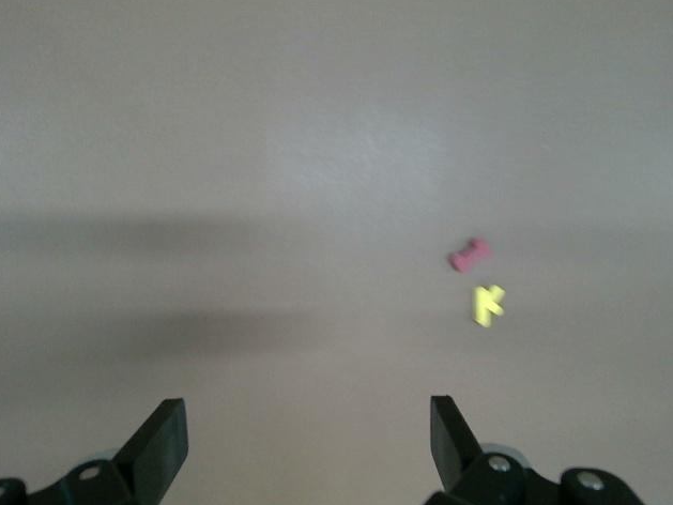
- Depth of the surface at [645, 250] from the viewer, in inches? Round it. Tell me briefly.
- The camera sees the surface at [645, 250] at a depth of 14 in.
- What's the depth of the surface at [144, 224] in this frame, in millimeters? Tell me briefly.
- Measured from the camera, the surface at [144, 224] is 306 mm away.
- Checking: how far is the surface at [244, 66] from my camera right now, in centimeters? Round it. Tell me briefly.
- Looking through the camera, the surface at [244, 66] is about 30 cm away.
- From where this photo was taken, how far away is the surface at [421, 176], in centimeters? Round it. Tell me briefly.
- The surface at [421, 176] has a depth from the camera of 33 cm.
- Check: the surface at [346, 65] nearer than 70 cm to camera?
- yes
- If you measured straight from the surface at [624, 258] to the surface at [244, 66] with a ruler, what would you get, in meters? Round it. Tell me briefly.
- distance from the surface at [624, 258] to the surface at [244, 66] is roughly 0.36 m
